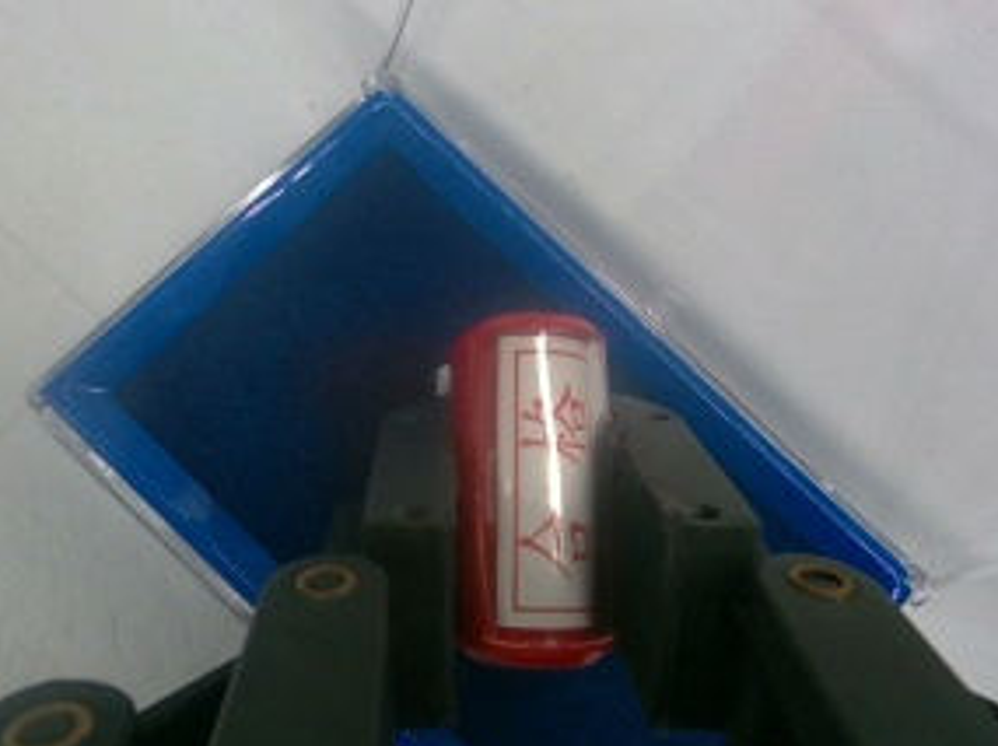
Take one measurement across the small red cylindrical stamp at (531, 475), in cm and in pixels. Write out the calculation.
Actual size ~ 4.4 cm
Edges: (529, 313), (534, 667)
Size in pixels = sqrt((534 - 529)**2 + (667 - 313)**2) = 354 px
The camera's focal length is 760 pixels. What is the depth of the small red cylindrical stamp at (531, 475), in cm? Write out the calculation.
Depth = focal length * actual size / size in pixels = 760 * 4.4 / 354 = 9.4 cm
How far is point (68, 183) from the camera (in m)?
0.15
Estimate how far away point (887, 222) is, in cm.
16.7
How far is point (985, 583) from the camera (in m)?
0.16
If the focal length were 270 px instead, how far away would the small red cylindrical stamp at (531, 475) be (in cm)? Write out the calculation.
Depth = focal length * actual size / size in pixels = 270 * 4.4 / 354 = 3.4 cm
